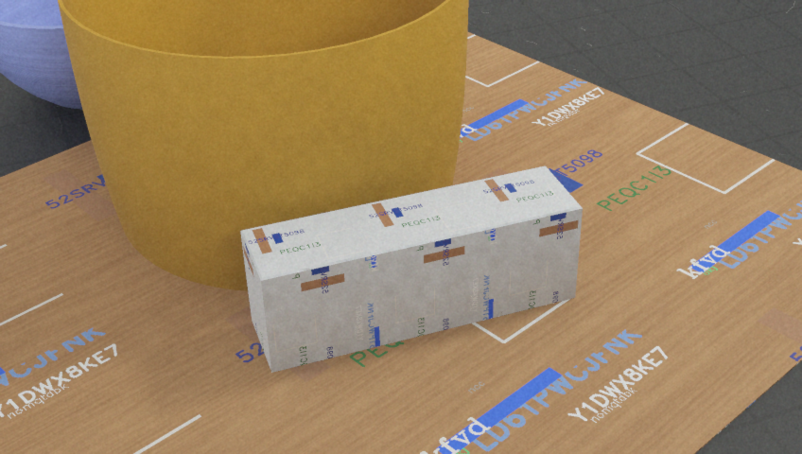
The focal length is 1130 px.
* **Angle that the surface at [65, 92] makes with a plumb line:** 34°
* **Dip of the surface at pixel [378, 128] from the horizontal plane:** 88°
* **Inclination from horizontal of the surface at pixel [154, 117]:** 89°
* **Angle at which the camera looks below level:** 35°
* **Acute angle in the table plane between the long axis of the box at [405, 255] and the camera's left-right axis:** 19°
